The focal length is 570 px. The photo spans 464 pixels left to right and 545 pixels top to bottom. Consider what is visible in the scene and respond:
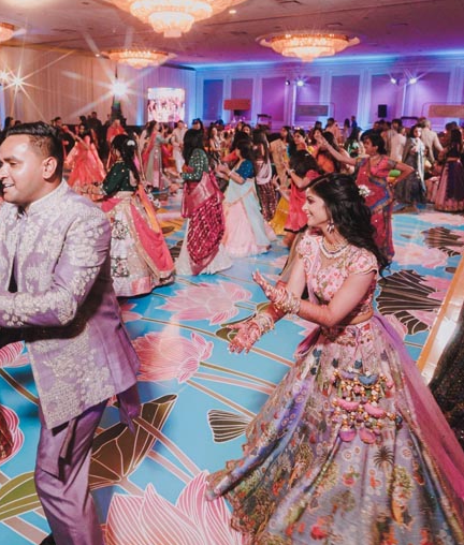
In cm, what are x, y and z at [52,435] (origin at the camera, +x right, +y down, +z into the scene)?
(-50, 46, 154)

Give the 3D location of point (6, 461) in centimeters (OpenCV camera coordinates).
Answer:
(-102, 86, 246)

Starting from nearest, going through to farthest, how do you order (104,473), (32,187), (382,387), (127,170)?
(32,187), (382,387), (104,473), (127,170)

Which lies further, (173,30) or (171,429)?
(173,30)

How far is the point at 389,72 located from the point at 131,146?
1567 cm

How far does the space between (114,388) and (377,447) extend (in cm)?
87

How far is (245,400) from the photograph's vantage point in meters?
3.12

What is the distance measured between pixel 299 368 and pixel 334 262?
0.43 m

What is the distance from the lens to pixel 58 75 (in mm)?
17582

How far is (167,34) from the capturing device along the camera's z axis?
25.9ft

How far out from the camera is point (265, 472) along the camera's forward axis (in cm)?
214

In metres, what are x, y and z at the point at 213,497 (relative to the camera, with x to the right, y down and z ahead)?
(-0.08, 0.92, 2.26)

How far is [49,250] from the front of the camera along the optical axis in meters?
1.48

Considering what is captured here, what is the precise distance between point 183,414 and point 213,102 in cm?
2145

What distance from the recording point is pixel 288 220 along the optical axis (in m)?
6.55

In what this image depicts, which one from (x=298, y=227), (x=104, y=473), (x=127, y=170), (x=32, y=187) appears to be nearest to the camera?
(x=32, y=187)

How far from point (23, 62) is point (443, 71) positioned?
12.4m

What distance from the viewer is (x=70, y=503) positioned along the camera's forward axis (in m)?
1.56

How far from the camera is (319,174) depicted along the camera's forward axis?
4.86 metres

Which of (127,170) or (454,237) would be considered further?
(454,237)

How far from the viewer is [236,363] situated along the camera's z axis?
11.9 ft

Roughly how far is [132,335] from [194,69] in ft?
68.2

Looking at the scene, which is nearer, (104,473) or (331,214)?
(331,214)
